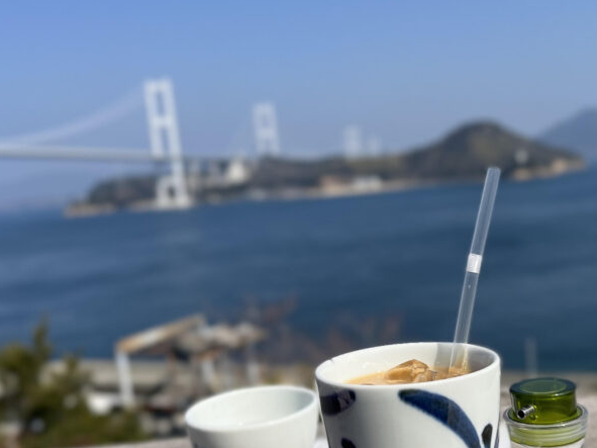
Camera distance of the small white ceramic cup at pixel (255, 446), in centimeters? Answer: 65 cm.
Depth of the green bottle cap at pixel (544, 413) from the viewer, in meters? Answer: 0.53 m.
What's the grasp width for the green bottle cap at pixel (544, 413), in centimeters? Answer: 4 cm.
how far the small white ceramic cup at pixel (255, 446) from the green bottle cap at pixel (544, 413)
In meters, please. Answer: 0.21 m.
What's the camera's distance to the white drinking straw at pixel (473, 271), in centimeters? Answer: 50 cm.
